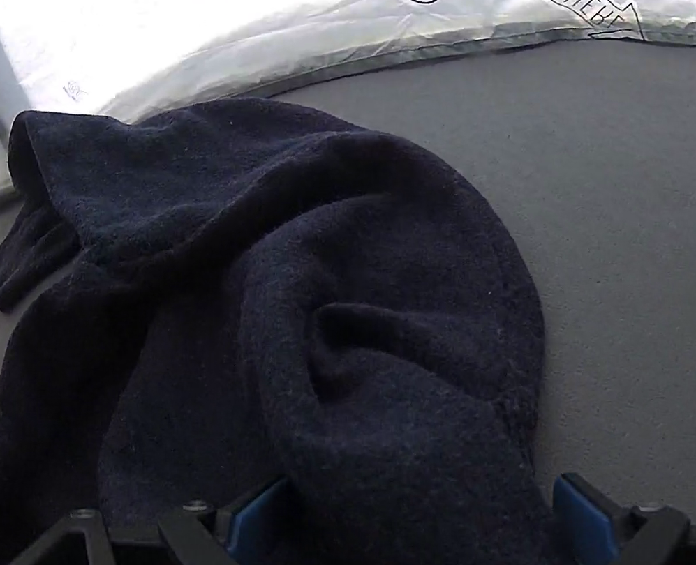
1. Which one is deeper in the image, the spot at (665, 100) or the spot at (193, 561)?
the spot at (665, 100)
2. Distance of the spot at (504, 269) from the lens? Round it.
7 inches
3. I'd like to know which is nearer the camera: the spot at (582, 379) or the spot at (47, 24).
the spot at (582, 379)
